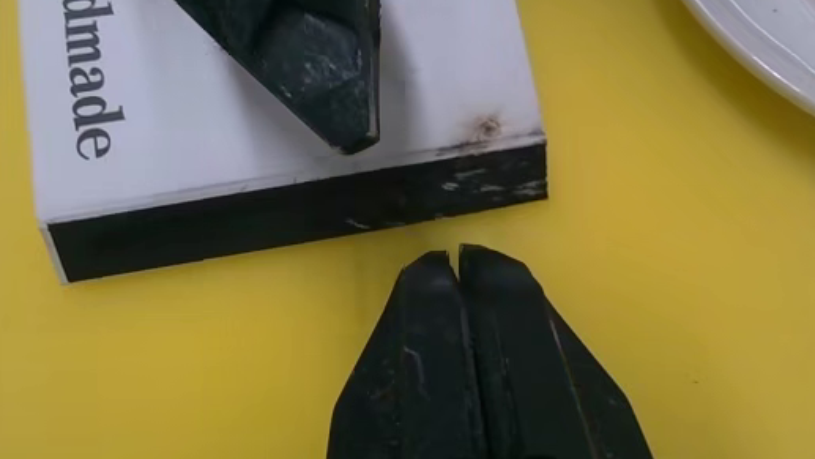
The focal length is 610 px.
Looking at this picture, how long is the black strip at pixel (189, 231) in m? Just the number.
0.085
